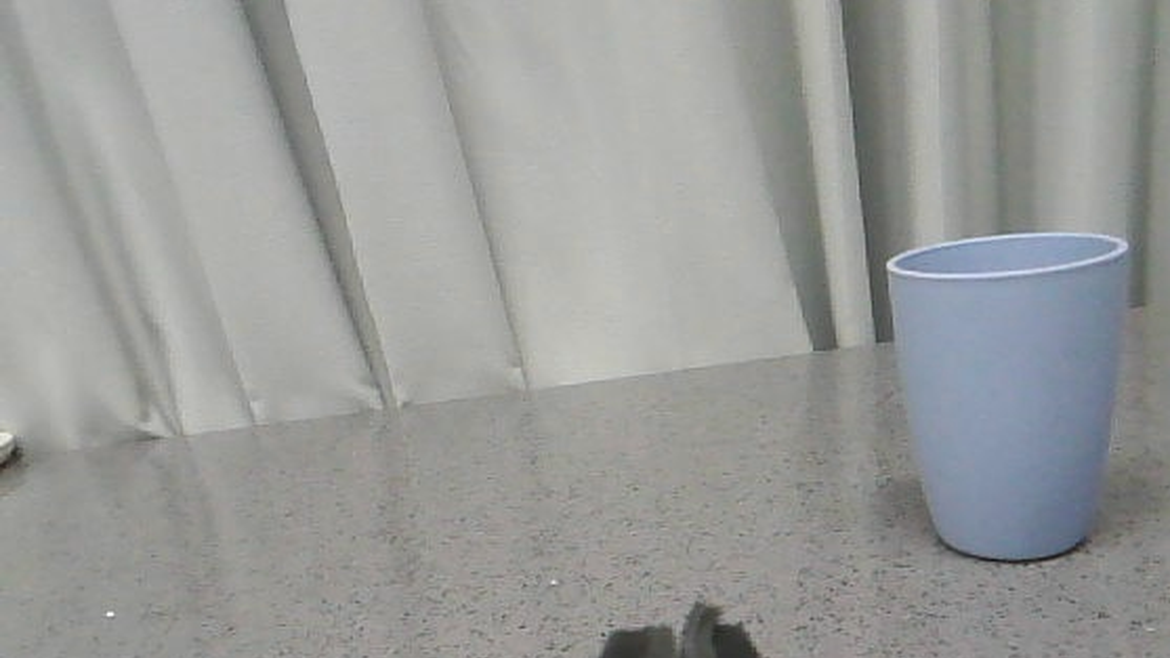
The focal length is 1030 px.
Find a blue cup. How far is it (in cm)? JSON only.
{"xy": [1011, 322], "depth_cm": 32.4}
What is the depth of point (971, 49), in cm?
64.5
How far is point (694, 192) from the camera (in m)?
0.65
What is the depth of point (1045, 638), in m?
0.32
